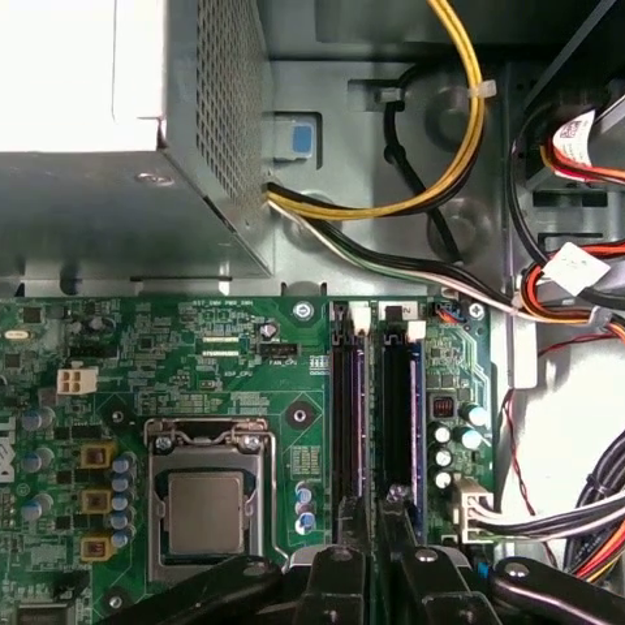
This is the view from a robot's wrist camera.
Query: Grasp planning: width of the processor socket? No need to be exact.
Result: roughly 31 mm
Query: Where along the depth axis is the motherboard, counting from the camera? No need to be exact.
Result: roughly 202 mm
